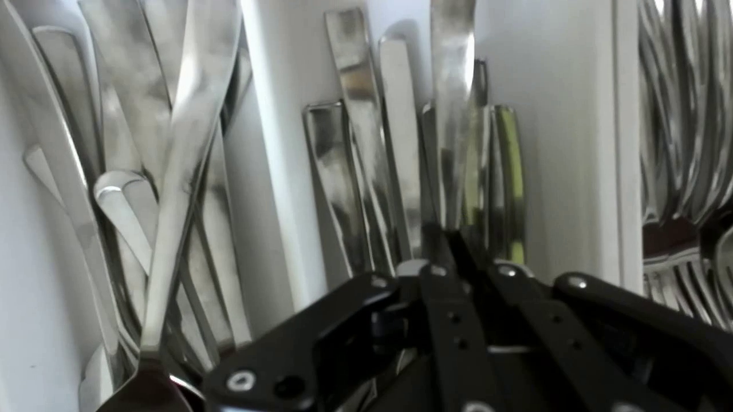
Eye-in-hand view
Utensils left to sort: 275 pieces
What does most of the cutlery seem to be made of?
Most of the cutlery seems to be made of shiny metal.

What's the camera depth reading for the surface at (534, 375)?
0.088 m or so.

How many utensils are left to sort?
There are 275 pieces left to sort.

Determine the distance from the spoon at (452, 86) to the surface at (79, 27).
That's roughly 0.155 m.

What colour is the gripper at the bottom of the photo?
Black

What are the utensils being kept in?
A white tray with compartments

